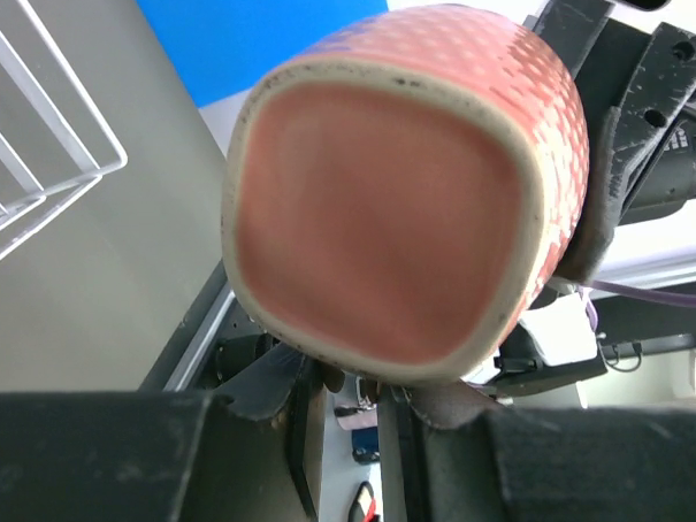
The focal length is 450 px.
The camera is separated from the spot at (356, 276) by 79 mm.
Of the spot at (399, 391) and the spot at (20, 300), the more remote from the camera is the spot at (20, 300).
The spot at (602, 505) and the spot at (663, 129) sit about 160 mm from each other.
